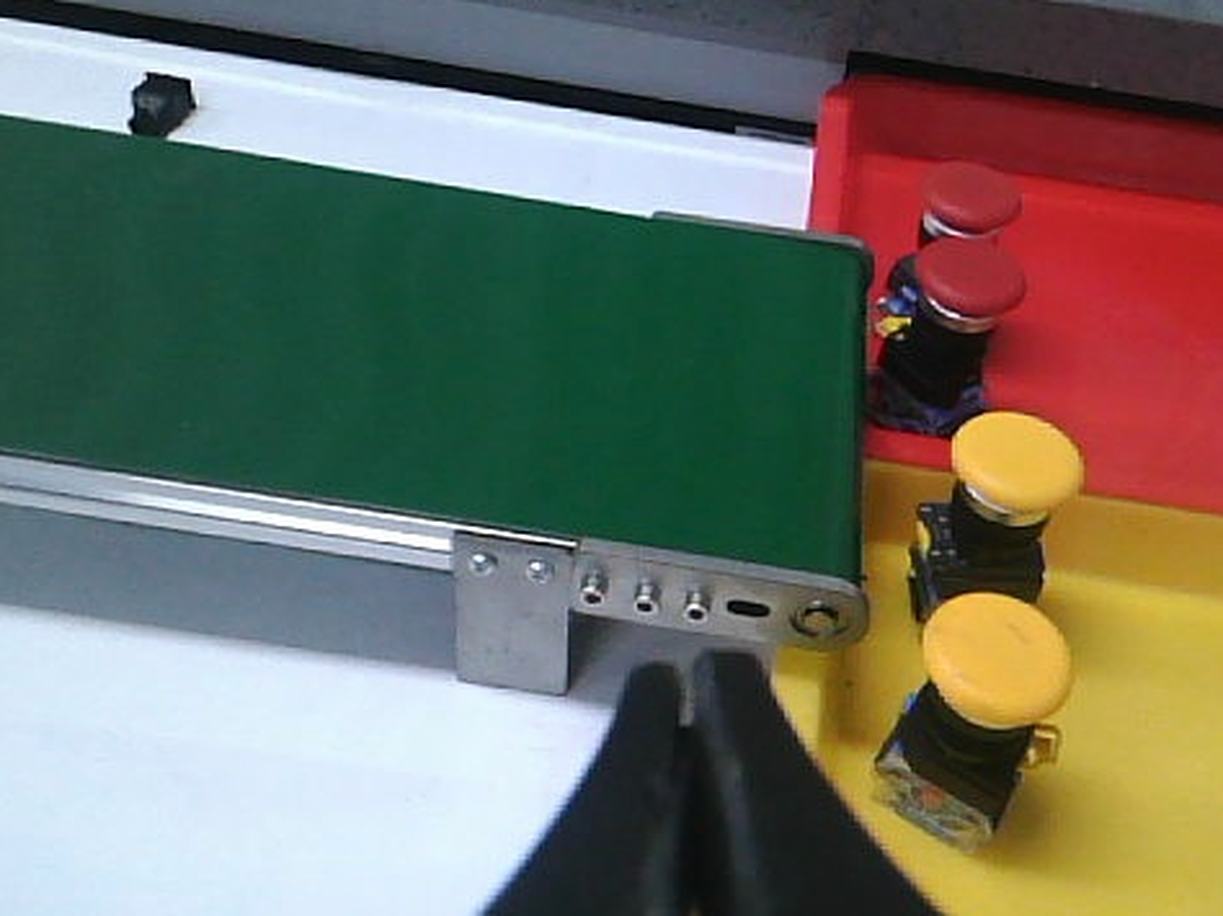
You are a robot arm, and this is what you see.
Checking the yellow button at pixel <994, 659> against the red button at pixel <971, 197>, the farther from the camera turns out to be the red button.
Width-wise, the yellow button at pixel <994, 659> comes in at 36 mm.
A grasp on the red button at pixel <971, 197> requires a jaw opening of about 35 mm.
